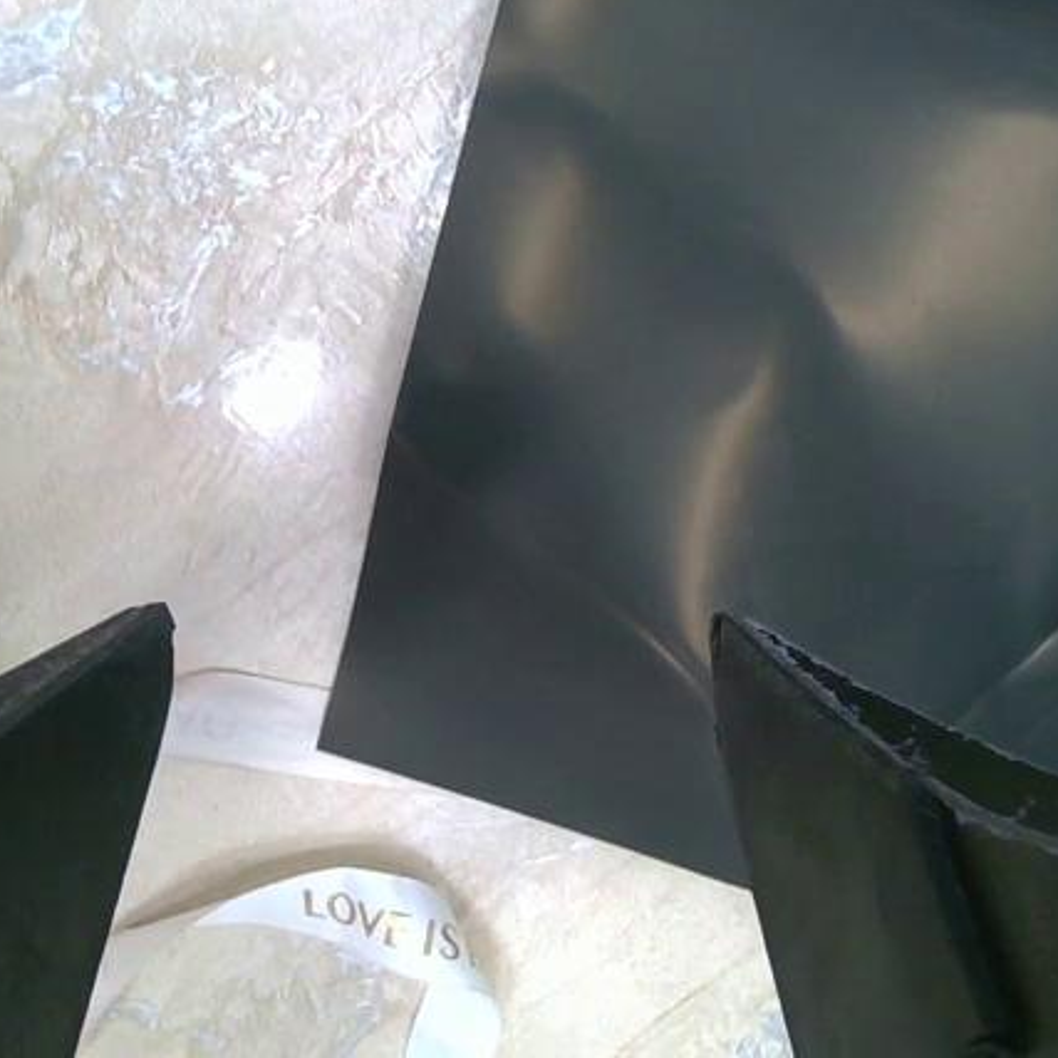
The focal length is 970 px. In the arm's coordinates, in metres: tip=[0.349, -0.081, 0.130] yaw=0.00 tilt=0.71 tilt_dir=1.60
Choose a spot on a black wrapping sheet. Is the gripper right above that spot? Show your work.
Black wrapping sheet: pixel (848, 313)
Where the gripper would land: (465, 506)
Gap right in the image ≈ 0.102 m
Gap up in the image ≈ 0.053 m
Image right, in the arm's axes = (cos(yaw), sin(yaw)) = (cos(0.00), sin(0.00)) = (1.000, 0.000)
Image up, in the arm's axes = (-sin(yaw), cos(yaw)) = (0.000, 1.000)
Move = gap right × image right + gap up × image up = 0.102 × (1.000, 0.000) + 0.053 × (0.000, 1.000) = (0.102, 0.053) m
Target = tip + move = (0.349, -0.081) + (0.102, 0.053) = (0.451, -0.028) m
Length of the move = √(0.102² + 0.053²) = 0.115 m
Lined up (within 0.02 m)? 0.115 ≥ 0.02, so no
